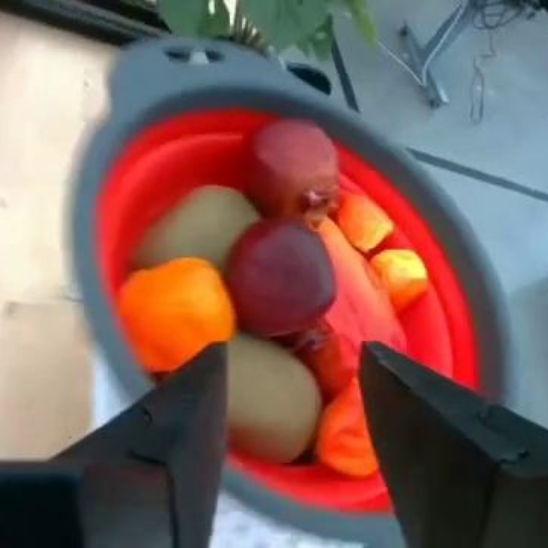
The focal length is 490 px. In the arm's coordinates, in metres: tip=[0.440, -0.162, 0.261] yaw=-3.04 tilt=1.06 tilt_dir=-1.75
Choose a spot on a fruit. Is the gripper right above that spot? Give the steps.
Fruit: at (282, 274)
Spot straight below the gripper: (71, 536)
Error right in the image ≈ 0.024 m
Error up in the image ≈ 0.059 m
Image right, in the arm's axes = (cos(yaw), sin(yaw)) = (cos(-3.04), sin(-3.04)) = (-0.995, -0.101)
Image up, in the arm's axes = (-sin(yaw), cos(yaw)) = (0.101, -0.995)
Move = error right × image right + error up × image up = 0.024 × (-0.995, -0.101) + 0.059 × (0.101, -0.995) = (-0.018, -0.061) m
Target = tip + move = (0.440, -0.162) + (-0.018, -0.061) = (0.422, -0.223) m
Distance to move = √((-0.018)² + (-0.061)²) = 0.064 m
Lined up (within 0.02 m)? 0.064 ≥ 0.02, so no
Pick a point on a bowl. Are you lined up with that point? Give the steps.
Bowl: at (134, 92)
Spot straight below the gripper: (71, 536)
Error right in the image ≈ -0.044 m, after correcting for the viewing angle (in raw pixels, the point is right of the landing spot)
Error up in the image ≈ 0.114 m
Image right, in the arm's axes = (cos(yaw), sin(yaw)) = (cos(-3.04), sin(-3.04)) = (-0.995, -0.101)
Image up, in the arm's axes = (-sin(yaw), cos(yaw)) = (0.101, -0.995)
Move = error right × image right + error up × image up = -0.044 × (-0.995, -0.101) + 0.114 × (0.101, -0.995) = (0.055, -0.109) m
Target = tip + move = (0.440, -0.162) + (0.055, -0.109) = (0.495, -0.271) m
Distance to move = √(0.055² + (-0.109)²) = 0.122 m
Lined up (within 0.02 m)? 0.122 ≥ 0.02, so no
